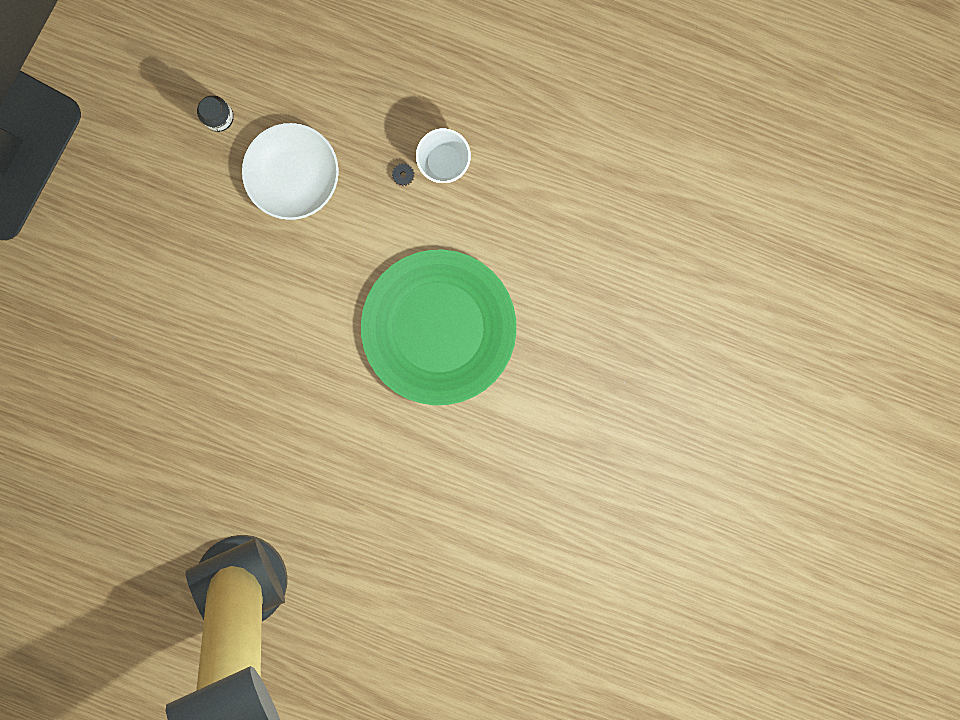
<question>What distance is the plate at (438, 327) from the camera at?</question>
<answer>11.1 ft or so.</answer>
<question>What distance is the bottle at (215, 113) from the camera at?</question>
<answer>10.8 ft or so.</answer>
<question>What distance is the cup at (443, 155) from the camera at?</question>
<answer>11.1 ft or so.</answer>
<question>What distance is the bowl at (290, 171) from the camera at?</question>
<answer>11.1 ft or so.</answer>
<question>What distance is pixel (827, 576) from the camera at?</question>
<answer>11.1 ft or so.</answer>
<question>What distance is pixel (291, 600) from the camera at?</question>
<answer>11.1 ft or so.</answer>
